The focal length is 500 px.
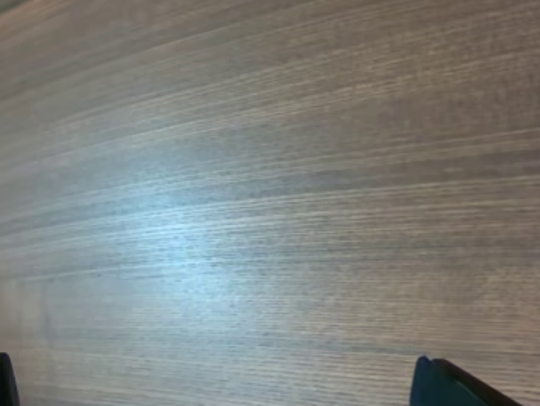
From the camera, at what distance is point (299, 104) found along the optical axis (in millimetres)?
342

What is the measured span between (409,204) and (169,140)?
0.617ft

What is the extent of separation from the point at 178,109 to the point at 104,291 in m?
0.161

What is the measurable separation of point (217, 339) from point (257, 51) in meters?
0.208

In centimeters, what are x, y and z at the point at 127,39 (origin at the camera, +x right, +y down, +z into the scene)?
(-12.2, -14.0, 41.4)

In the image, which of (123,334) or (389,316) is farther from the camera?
(123,334)

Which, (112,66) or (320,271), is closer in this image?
(320,271)

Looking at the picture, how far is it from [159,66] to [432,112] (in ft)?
0.705

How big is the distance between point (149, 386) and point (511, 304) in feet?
0.838

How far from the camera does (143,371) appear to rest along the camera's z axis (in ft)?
1.233

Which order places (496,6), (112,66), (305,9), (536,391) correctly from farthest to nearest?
1. (112,66)
2. (305,9)
3. (496,6)
4. (536,391)

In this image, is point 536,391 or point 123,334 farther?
point 123,334

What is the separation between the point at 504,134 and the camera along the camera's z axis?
0.288 meters

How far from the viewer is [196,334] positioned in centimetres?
35.9

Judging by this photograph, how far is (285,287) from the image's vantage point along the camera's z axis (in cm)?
33.4

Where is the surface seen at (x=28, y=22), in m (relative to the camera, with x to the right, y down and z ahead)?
(-0.243, -0.182, 0.474)

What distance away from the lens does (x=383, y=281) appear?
30.8cm

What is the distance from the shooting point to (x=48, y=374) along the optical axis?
0.418m

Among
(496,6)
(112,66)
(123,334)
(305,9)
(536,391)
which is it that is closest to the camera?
(536,391)

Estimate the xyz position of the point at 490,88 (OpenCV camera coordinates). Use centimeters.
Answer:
(12.4, -6.5, 29.3)

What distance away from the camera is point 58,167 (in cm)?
43.6

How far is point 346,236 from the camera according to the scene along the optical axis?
320 millimetres

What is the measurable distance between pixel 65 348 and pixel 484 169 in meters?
0.352
